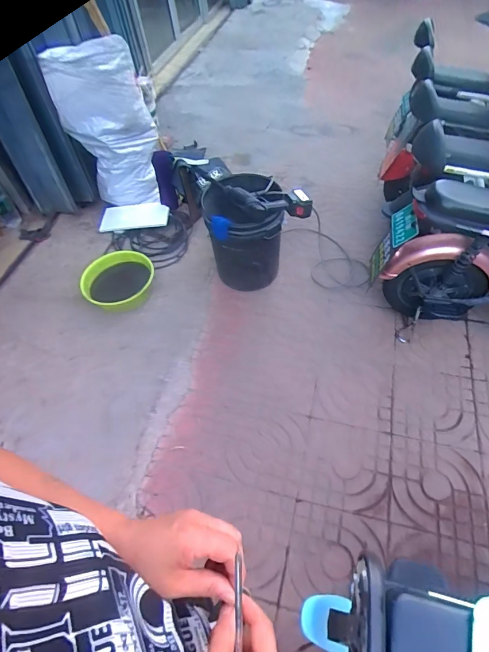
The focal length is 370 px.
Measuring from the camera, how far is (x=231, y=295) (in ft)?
5.875

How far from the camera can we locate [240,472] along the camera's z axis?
133.2cm

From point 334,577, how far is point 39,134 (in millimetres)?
2096

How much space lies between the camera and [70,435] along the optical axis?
1.407m

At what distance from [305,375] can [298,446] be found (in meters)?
0.294

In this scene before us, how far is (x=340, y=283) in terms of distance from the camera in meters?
1.832

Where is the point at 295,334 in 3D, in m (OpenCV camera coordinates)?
(0.226, 0.040, 1.667)

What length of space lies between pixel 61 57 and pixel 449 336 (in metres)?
1.872

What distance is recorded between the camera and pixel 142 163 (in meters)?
1.779

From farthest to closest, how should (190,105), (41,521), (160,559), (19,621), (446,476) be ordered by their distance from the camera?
(190,105) → (446,476) → (160,559) → (41,521) → (19,621)

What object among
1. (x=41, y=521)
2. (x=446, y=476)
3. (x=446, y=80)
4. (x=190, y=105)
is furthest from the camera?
(x=190, y=105)

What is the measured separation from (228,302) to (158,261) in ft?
1.421

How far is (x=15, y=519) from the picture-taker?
266 millimetres

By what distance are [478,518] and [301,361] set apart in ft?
2.610

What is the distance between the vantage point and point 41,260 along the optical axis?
1.785 m

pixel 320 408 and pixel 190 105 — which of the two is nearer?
pixel 320 408

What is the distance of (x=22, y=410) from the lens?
57.23 inches

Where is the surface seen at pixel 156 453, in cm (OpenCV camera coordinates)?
(-32.2, 46.8, 137.8)

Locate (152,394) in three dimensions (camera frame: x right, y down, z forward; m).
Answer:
(-0.364, 0.271, 1.491)

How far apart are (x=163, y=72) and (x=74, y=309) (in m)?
1.558

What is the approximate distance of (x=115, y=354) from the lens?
5.163 ft

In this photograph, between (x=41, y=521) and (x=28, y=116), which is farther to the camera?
(x=28, y=116)

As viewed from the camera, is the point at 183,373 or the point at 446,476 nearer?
the point at 446,476
